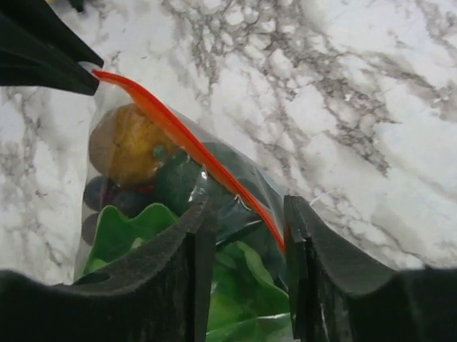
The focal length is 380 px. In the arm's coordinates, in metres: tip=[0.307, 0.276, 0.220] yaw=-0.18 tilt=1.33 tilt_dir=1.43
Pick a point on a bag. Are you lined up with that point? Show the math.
Bag: pixel (160, 166)
Going straight down, the gripper lands at: (289, 278)
Offset right in the picture ≈ -0.060 m
Offset up in the picture ≈ 0.041 m
Picture right, in the arm's axes = (cos(yaw), sin(yaw)) = (cos(-0.18), sin(-0.18)) = (0.984, -0.179)
Picture up, in the arm's axes = (-sin(yaw), cos(yaw)) = (0.179, 0.984)
Move = offset right × picture right + offset up × picture up = -0.060 × (0.984, -0.179) + 0.041 × (0.179, 0.984) = (-0.052, 0.051) m
New position = tip + move = (0.307, 0.276) + (-0.052, 0.051) = (0.255, 0.327) m
Distance to move = √((-0.052)² + 0.051²) = 0.073 m
Lined up (within 0.02 m)? 0.073 ≥ 0.02, so no
